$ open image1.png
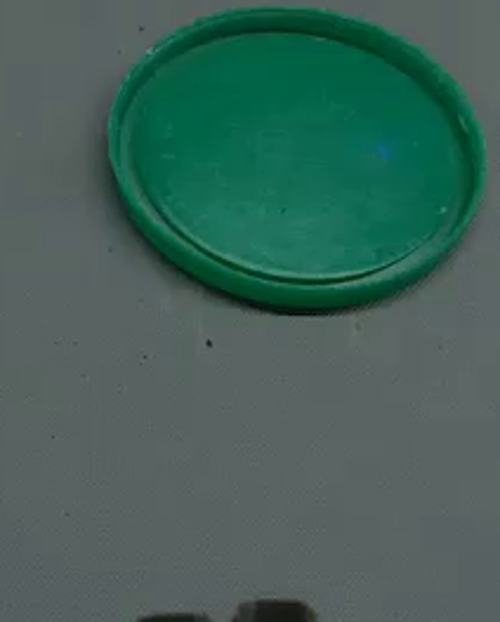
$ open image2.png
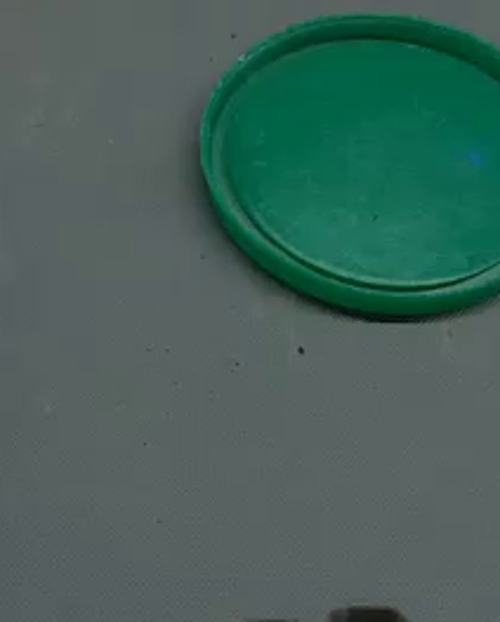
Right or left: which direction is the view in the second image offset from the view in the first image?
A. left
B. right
A. left
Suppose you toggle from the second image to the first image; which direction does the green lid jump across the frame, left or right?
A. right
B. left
B. left
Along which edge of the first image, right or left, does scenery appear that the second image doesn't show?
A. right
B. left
A. right
